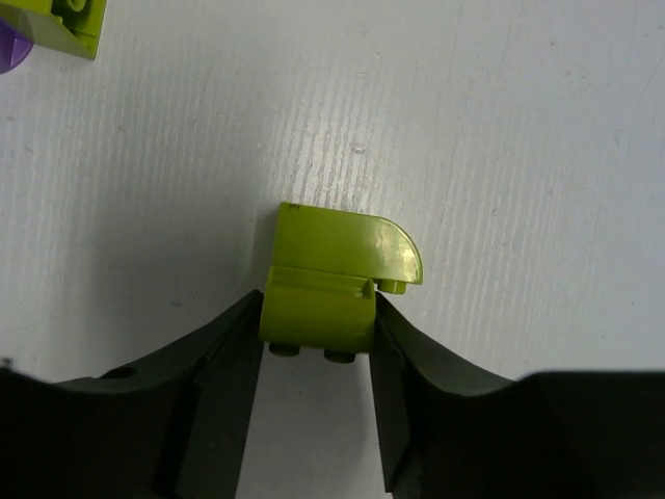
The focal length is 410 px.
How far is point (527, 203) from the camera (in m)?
0.171
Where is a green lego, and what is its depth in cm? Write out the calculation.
Location: (330, 254)
Opposite edges: (332, 359), (355, 213)
Size in the image = √((355 - 332)² + (359 - 213)²) = 148 px
Actual size ≈ 4.6 cm
Distance = focal length · actual size / size in the image = 410 · 4.6 / 148 = 12.7 cm
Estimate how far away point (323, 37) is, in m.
0.151
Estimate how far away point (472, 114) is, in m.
0.164
